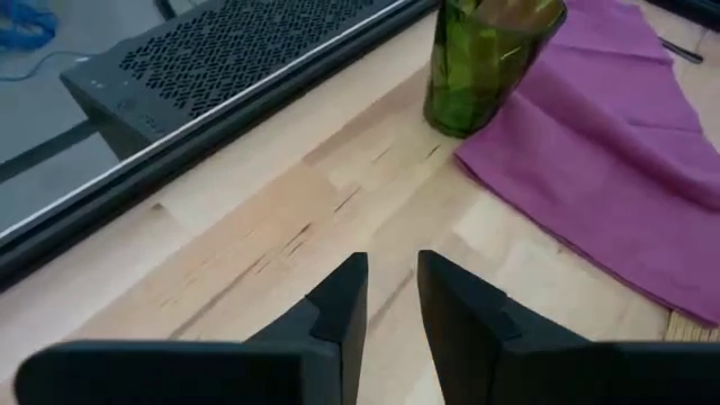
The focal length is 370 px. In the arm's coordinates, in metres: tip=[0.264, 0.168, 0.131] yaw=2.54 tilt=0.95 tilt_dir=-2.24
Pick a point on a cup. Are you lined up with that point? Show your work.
Cup: pixel (483, 56)
Spot straight below the gripper: (358, 363)
Error right in the image ≈ 0.078 m
Error up in the image ≈ 0.186 m
Image right, in the arm's axes = (cos(yaw), sin(yaw)) = (cos(2.54), sin(2.54)) = (-0.824, 0.566)
Image up, in the arm's axes = (-sin(yaw), cos(yaw)) = (-0.566, -0.824)
Move = error right * image right + error up * image up = 0.078 * (-0.824, 0.566) + 0.186 * (-0.566, -0.824) = (-0.170, -0.109) m
Target = tip + move = (0.264, 0.168) + (-0.170, -0.109) = (0.094, 0.059) m
Distance to move = sqrt((-0.170)^2 + (-0.109)^2) = 0.202 m
Lined up (within 0.02 m)? 0.202 >= 0.02, so no
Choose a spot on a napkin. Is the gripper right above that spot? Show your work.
Napkin: pixel (606, 169)
Spot straight below the gripper: (358, 363)
Error right in the image ≈ 0.223 m
Error up in the image ≈ 0.166 m
Image right, in the arm's axes = (cos(yaw), sin(yaw)) = (cos(2.54), sin(2.54)) = (-0.824, 0.566)
Image up, in the arm's axes = (-sin(yaw), cos(yaw)) = (-0.566, -0.824)
Move = error right * image right + error up * image up = 0.223 * (-0.824, 0.566) + 0.166 * (-0.566, -0.824) = (-0.278, -0.011) m
Target = tip + move = (0.264, 0.168) + (-0.278, -0.011) = (-0.014, 0.157) m
Distance to move = sqrt((-0.278)^2 + (-0.011)^2) = 0.278 m
Lined up (within 0.02 m)? 0.278 >= 0.02, so no
